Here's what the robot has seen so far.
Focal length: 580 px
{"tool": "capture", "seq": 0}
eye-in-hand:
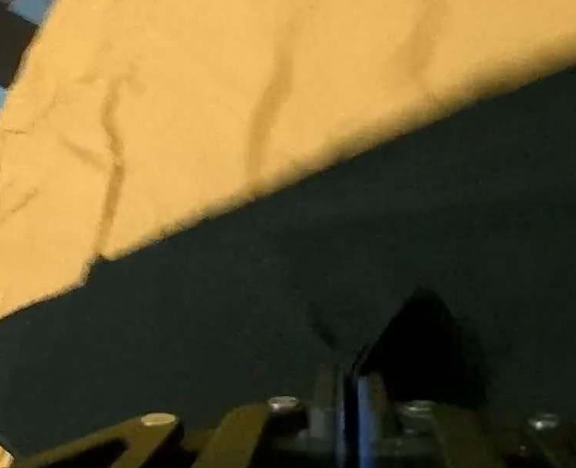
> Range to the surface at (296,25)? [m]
~0.415 meters.
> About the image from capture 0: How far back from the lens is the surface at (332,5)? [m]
~0.392 meters.
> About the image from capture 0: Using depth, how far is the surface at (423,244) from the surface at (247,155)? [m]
~0.199 meters.
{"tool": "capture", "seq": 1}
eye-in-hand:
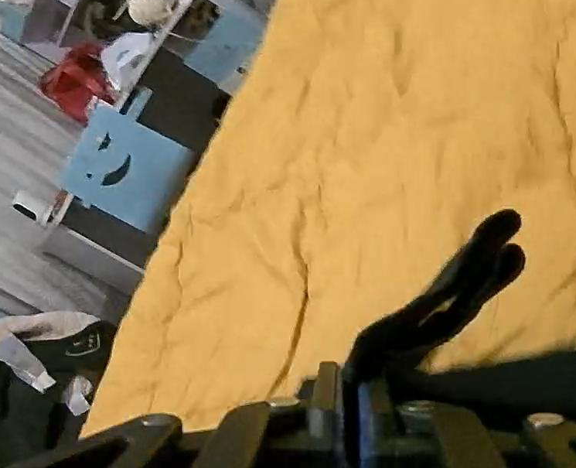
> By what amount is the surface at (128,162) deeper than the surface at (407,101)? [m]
~1.480 meters.
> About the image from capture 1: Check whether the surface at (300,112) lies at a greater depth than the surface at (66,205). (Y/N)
N.
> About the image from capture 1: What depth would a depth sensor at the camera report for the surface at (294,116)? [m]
~0.900 meters.
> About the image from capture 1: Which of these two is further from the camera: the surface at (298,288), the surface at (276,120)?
The surface at (276,120).
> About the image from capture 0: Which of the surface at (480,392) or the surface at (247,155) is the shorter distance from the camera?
The surface at (480,392).
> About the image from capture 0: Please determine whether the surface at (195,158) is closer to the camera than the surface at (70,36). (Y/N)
Y.
